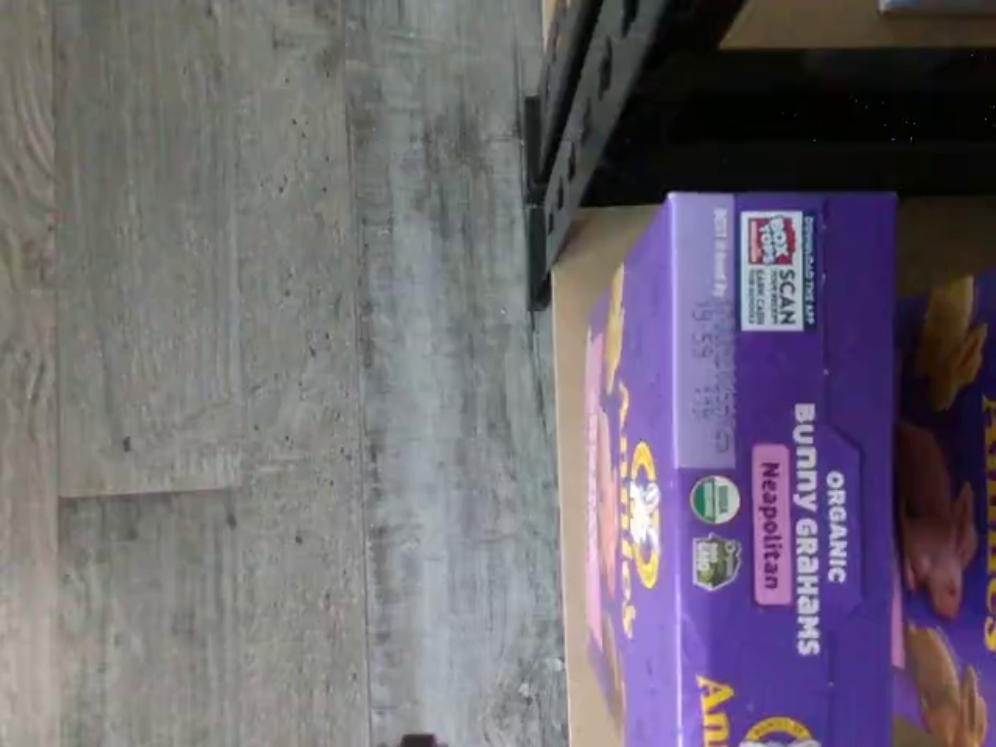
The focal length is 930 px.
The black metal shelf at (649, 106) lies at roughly 12.0 in from the camera.
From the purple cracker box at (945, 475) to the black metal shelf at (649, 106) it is 5.7 in.
